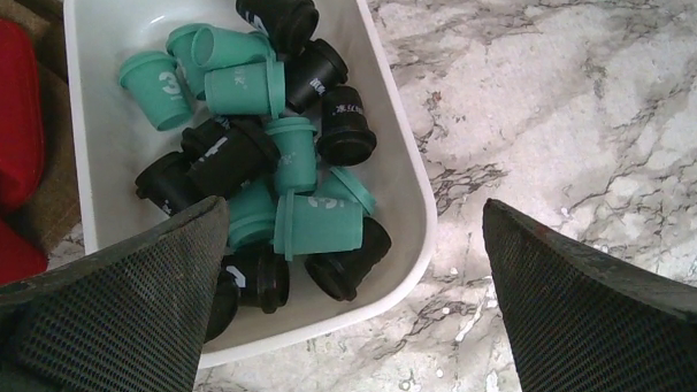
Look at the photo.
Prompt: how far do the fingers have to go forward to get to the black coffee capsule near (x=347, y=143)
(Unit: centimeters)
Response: Approx. 9.0 cm.

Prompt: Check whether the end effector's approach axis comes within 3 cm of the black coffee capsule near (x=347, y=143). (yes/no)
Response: No

